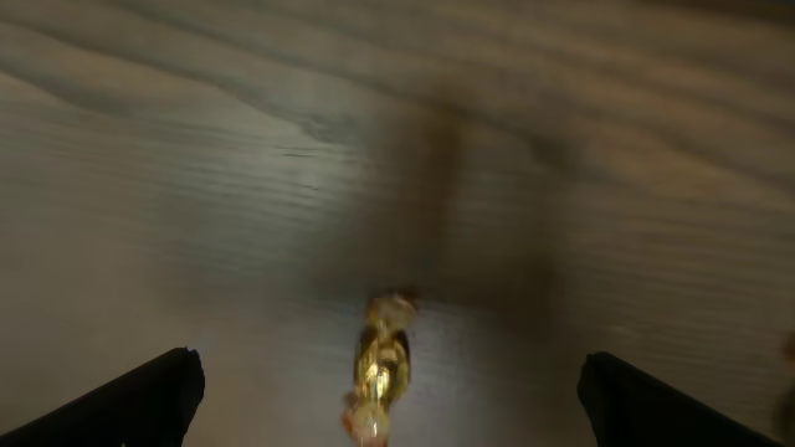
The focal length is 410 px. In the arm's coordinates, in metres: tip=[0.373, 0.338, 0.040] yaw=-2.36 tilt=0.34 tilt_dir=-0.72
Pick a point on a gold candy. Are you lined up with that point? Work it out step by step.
Gold candy: at (383, 361)
Where the gripper would land: (401, 286)
Gap right in the image ≈ -0.006 m
Gap up in the image ≈ -0.025 m
Image right, in the arm's axes = (cos(yaw), sin(yaw)) = (cos(-2.36), sin(-2.36)) = (-0.710, -0.704)
Image up, in the arm's axes = (-sin(yaw), cos(yaw)) = (0.704, -0.710)
Move = gap right × image right + gap up × image up = -0.006 × (-0.710, -0.704) + (-0.025) × (0.704, -0.710) = (-0.013, 0.022) m
Target = tip + move = (0.373, 0.338) + (-0.013, 0.022) = (0.360, 0.360) m
Distance to move = √((-0.013)² + 0.022²) = 0.026 m
Lined up (within 0.02 m)? 0.026 ≥ 0.02, so no
